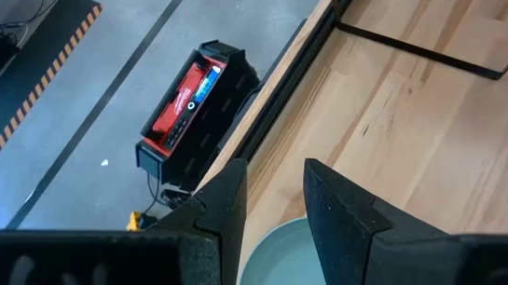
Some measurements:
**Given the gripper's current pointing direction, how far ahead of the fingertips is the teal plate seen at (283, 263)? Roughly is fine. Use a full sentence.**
Along where the gripper points, the separation between its tips and the teal plate seen at (283, 263) is 17 cm.

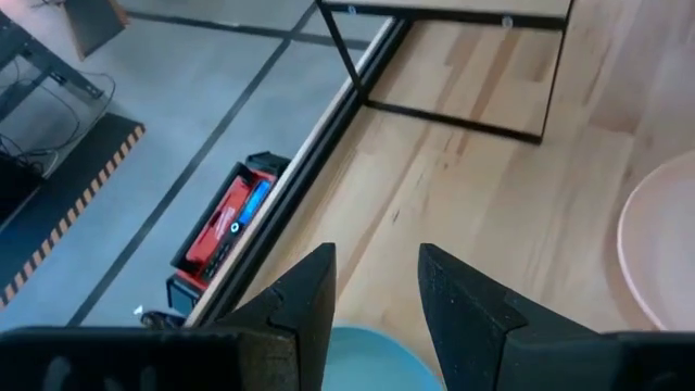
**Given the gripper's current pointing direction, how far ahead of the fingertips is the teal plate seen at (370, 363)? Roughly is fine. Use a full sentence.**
Along where the gripper points, the separation between its tips and the teal plate seen at (370, 363) is 13 cm.

